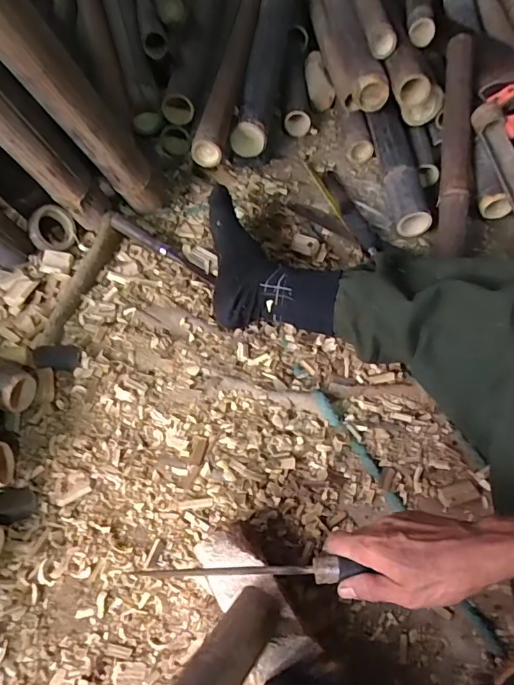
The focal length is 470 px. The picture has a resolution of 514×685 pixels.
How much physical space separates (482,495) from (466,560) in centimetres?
27.5

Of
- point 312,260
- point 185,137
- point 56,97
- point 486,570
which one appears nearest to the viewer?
point 486,570

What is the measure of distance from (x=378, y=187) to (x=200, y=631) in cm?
83.7

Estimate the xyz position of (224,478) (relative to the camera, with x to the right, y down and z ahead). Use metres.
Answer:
(-0.043, 0.181, 0.604)

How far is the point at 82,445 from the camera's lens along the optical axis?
0.618 metres

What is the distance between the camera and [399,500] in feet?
1.999

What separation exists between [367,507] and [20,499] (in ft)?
1.455

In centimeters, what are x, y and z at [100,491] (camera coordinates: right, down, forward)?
(-20.3, 19.4, 58.6)

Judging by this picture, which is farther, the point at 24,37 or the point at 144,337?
the point at 144,337

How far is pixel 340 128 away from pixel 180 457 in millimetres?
796

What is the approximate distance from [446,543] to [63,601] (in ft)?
1.395

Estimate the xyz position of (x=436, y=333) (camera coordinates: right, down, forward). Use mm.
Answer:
(208, -8, 547)

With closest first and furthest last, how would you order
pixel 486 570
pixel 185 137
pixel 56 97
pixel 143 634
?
pixel 486 570
pixel 143 634
pixel 56 97
pixel 185 137

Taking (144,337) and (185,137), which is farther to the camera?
(185,137)

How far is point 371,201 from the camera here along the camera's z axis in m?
0.936

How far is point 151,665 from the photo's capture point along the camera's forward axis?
0.484 m

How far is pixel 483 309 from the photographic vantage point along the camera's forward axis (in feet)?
1.687

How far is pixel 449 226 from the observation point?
857 mm

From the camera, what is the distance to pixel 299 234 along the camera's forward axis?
0.862 m

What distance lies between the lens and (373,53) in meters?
0.942

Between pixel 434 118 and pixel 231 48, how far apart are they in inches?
16.81

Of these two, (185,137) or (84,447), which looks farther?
(185,137)

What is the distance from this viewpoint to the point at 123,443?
0.622 meters
